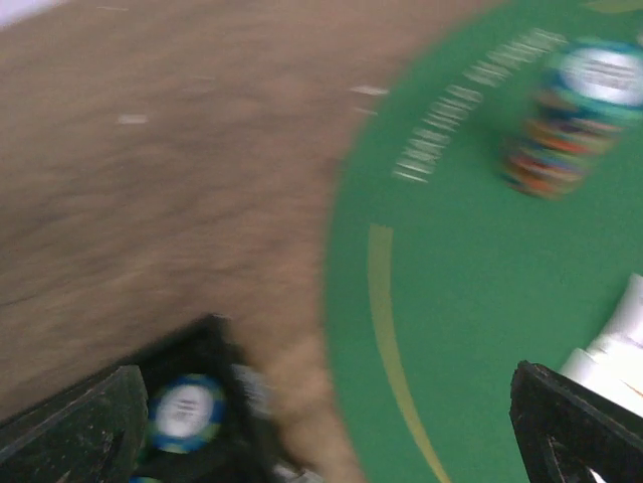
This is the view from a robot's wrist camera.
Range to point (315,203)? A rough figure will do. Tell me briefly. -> It's roughly 270 millimetres from the lens.
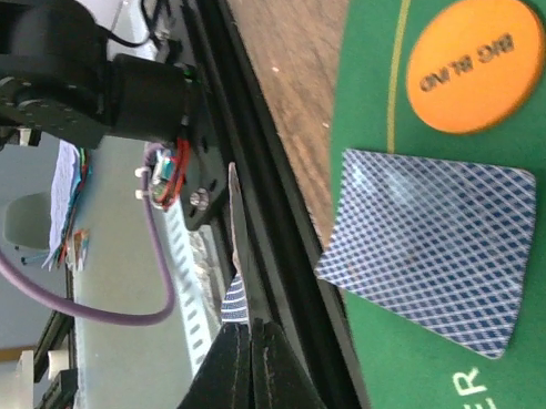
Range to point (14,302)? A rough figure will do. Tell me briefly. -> It's roughly 2894 millimetres from the lens.
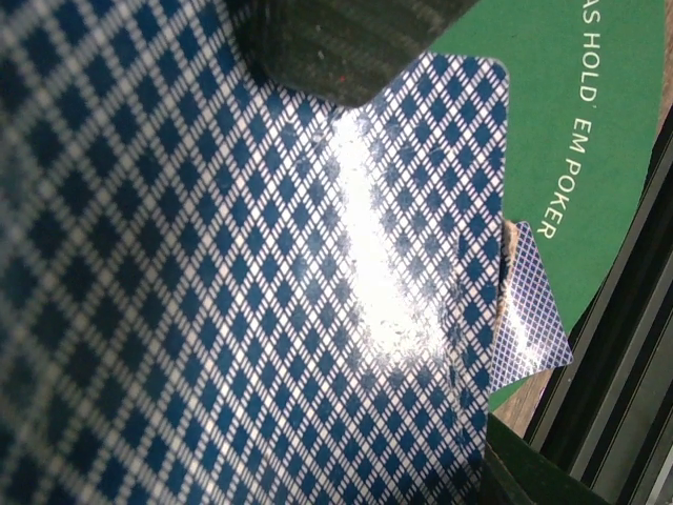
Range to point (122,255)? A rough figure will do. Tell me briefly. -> It's roughly 34 millimetres from the lens.
